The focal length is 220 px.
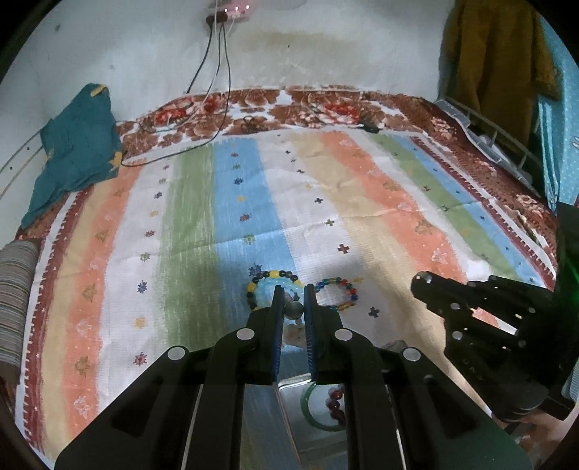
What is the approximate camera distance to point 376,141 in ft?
2.131

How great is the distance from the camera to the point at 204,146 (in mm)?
568

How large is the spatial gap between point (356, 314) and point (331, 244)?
123 millimetres

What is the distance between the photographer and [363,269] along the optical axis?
329 mm

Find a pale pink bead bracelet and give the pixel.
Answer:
(295, 311)

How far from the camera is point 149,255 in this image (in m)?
0.320

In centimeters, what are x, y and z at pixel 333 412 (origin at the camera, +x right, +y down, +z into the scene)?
(4.5, 19.7, 19.3)

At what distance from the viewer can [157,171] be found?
1.580 feet

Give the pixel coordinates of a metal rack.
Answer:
(496,141)

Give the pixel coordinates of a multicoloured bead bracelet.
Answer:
[338, 295]

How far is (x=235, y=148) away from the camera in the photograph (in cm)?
56.1

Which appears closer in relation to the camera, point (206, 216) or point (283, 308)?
point (283, 308)

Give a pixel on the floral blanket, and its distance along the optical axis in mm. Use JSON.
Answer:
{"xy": [326, 109], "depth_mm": 745}

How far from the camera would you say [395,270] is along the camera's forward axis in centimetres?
32.9

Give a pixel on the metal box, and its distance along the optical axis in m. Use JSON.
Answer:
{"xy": [300, 427], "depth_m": 0.179}

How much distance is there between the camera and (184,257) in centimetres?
32.8

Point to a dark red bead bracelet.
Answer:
(335, 398)

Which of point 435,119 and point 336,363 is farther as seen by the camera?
point 435,119

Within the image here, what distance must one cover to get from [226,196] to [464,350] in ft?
1.441

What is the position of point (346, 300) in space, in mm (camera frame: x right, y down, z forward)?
(73, 87, 295)

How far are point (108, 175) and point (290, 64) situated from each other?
0.798m

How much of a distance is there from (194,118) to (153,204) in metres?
0.466

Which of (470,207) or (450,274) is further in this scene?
(470,207)
